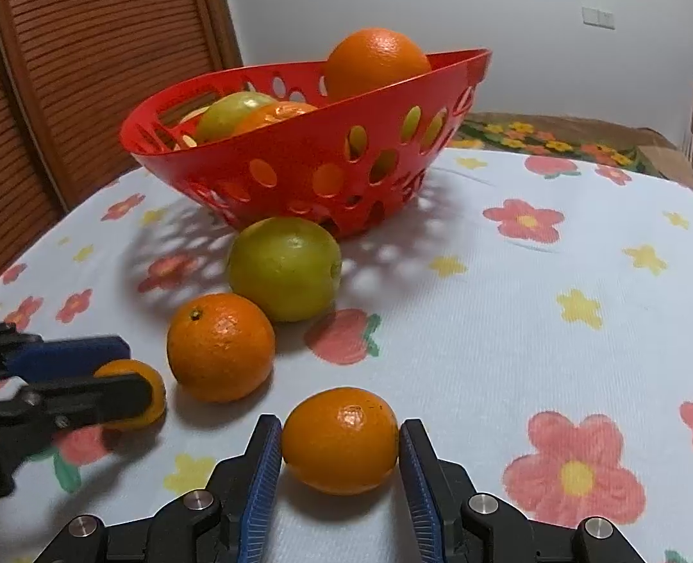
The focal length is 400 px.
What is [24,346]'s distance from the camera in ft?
0.414

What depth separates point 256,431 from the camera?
0.337 feet

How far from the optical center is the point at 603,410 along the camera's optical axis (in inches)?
4.91

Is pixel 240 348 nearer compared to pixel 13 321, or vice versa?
pixel 240 348

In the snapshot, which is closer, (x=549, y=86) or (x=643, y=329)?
(x=643, y=329)

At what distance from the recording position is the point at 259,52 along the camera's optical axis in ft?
6.469

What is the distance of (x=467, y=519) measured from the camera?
2.69 inches

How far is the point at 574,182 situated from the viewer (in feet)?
0.879

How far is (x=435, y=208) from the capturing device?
0.255m

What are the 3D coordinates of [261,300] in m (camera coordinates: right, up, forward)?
(-0.036, -0.008, 0.163)

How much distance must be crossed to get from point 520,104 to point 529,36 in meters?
0.383

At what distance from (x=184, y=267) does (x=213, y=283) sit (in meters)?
0.037

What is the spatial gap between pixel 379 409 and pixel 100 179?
94.4 centimetres

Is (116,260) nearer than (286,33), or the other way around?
(116,260)

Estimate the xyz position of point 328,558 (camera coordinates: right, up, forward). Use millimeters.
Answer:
(-5, -86, 101)

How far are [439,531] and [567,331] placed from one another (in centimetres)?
12.7

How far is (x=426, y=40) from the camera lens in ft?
5.562
